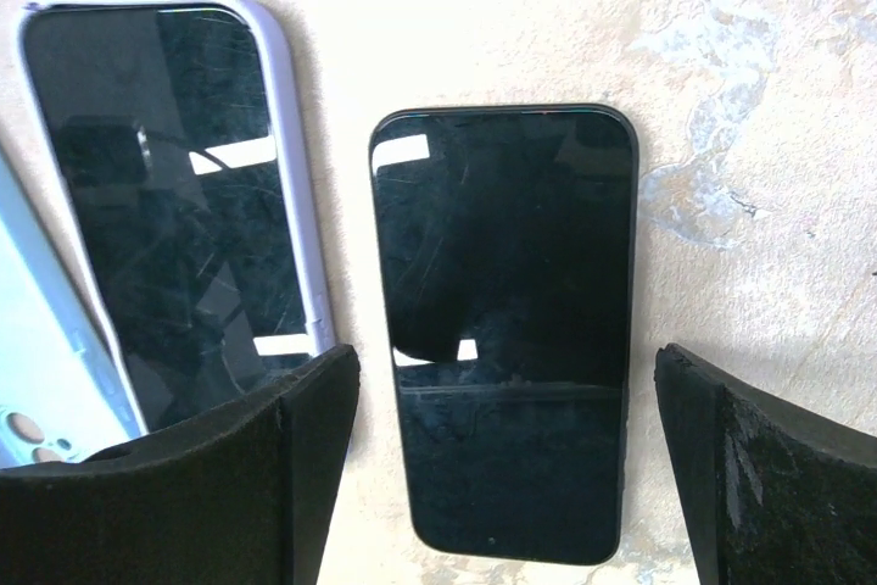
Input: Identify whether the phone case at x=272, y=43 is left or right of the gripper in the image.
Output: Going by the photo, left.
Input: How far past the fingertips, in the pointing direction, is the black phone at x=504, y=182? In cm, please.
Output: Close to 3.1 centimetres.
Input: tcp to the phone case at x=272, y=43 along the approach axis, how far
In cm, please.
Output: About 5.2 centimetres, forward only.
